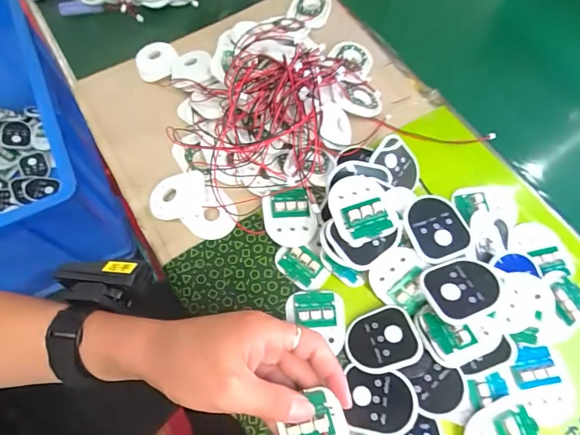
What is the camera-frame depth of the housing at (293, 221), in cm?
34.5
